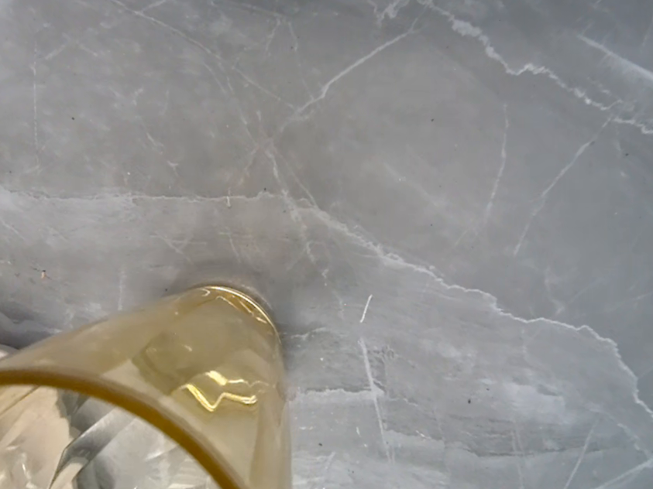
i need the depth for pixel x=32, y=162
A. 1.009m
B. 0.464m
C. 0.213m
C. 0.213m
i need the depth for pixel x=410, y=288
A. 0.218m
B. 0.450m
A. 0.218m
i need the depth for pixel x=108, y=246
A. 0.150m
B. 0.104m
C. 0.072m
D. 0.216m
D. 0.216m
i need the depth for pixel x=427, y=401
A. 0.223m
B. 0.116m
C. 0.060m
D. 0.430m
A. 0.223m
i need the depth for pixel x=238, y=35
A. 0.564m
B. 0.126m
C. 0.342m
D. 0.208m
D. 0.208m
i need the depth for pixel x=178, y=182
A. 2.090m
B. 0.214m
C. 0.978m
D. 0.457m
B. 0.214m
